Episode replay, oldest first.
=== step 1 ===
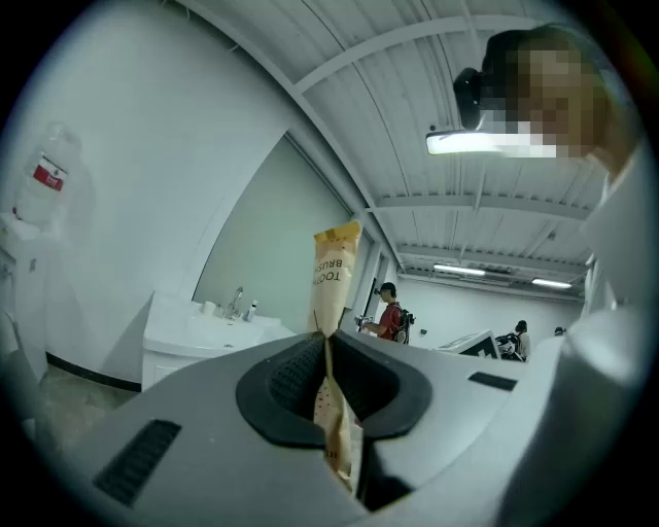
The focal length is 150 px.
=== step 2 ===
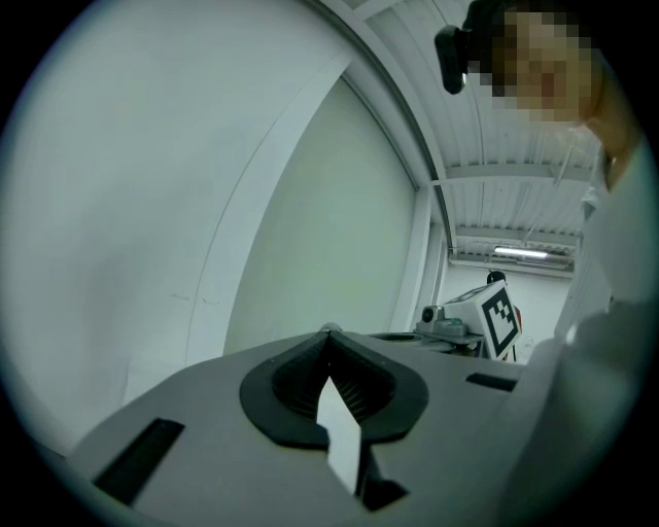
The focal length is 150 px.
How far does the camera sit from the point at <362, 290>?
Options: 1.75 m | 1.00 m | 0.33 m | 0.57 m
1.00 m
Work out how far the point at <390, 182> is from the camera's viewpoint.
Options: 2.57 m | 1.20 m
1.20 m
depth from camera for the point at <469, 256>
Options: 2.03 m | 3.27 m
3.27 m
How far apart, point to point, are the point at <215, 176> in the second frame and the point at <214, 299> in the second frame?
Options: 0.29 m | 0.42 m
0.29 m
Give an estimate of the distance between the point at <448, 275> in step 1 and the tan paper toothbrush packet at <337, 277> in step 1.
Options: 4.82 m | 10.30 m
4.82 m
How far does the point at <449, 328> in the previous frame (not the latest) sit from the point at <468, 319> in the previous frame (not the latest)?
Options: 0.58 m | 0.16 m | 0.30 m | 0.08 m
0.58 m
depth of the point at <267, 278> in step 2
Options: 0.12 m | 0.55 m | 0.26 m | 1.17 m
0.55 m
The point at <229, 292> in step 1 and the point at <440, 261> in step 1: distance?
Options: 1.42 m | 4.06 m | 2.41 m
4.06 m
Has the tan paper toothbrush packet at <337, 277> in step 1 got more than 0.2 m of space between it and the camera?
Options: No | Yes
No
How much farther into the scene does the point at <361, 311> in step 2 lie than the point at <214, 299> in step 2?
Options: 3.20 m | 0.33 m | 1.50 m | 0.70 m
0.70 m
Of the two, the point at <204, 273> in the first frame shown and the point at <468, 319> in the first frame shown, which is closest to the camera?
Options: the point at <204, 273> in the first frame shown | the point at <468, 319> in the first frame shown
the point at <204, 273> in the first frame shown
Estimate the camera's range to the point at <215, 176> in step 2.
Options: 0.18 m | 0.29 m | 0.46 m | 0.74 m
0.29 m
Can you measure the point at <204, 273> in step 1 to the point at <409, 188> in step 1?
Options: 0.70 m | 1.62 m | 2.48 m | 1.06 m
2.48 m
